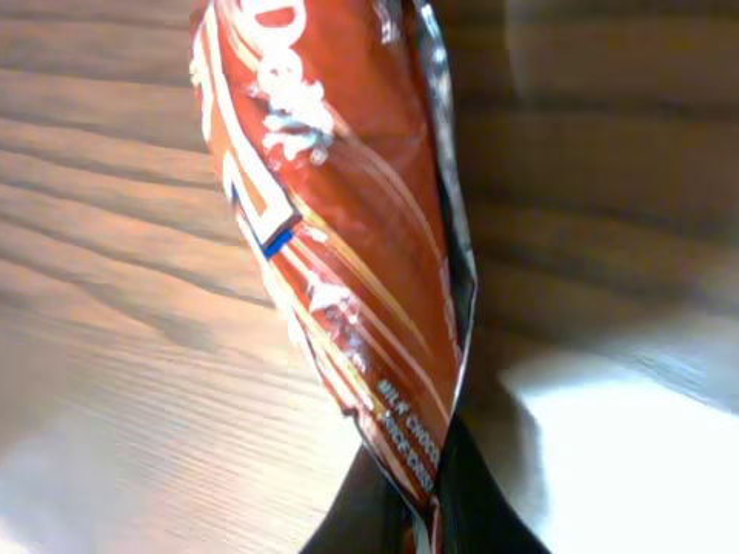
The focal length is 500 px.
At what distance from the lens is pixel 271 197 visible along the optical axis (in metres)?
0.068

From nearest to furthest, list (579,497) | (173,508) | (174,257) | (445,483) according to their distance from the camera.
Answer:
(445,483), (579,497), (174,257), (173,508)

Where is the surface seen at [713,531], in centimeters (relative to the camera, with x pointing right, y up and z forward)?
(6.5, -4.8, 8.9)

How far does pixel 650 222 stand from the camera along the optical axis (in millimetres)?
72

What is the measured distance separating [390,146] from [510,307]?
3.9 centimetres

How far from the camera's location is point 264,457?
148 millimetres

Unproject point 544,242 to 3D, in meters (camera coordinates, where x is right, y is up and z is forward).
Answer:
(0.029, 0.006, 0.081)

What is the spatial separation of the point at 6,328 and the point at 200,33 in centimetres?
17.0

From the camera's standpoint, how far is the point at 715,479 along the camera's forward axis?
0.084 m

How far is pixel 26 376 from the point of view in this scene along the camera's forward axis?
0.658ft

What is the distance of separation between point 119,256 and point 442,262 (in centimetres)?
10.0

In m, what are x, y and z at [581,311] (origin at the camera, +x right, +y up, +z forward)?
(0.036, -0.006, 0.083)

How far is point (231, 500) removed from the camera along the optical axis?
6.64 inches

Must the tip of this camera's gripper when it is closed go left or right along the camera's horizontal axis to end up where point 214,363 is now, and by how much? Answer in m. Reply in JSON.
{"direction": "left", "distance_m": 0.049}

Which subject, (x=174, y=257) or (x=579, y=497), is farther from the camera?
(x=174, y=257)

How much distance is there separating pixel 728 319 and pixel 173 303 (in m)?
0.125

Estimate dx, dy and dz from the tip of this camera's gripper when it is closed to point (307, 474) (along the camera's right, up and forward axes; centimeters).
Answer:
(-2.4, -2.1, 4.7)

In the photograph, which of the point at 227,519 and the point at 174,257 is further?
the point at 227,519

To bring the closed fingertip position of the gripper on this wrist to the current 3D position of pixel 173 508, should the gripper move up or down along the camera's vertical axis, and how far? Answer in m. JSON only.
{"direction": "down", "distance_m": 0.052}

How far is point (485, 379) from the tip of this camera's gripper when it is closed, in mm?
22

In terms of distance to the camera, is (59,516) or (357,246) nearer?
(357,246)

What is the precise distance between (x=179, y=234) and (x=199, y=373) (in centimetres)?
4.3

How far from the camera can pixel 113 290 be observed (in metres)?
0.147

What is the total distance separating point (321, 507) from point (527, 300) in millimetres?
95

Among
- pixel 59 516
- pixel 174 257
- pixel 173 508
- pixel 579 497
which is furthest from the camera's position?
pixel 59 516

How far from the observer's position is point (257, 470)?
15.3cm

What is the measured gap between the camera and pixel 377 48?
0.210 ft
